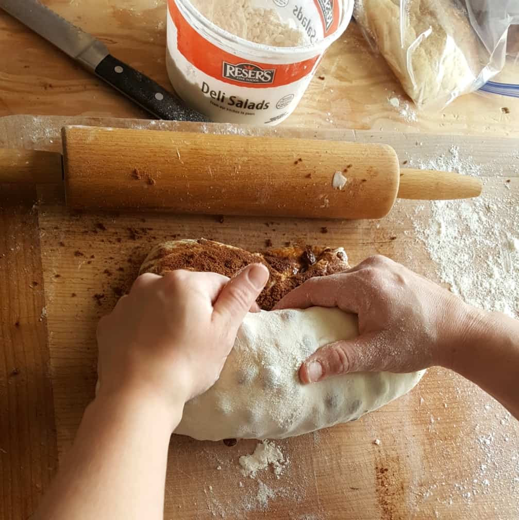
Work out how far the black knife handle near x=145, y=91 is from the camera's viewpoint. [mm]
693 mm, roughly.

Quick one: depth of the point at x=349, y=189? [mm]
It's about 649 mm away.

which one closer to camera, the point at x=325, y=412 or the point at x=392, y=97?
Closer: the point at x=325, y=412

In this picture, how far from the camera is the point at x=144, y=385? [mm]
Approximately 494 mm.

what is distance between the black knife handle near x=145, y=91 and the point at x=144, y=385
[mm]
Straight line: 298 mm.

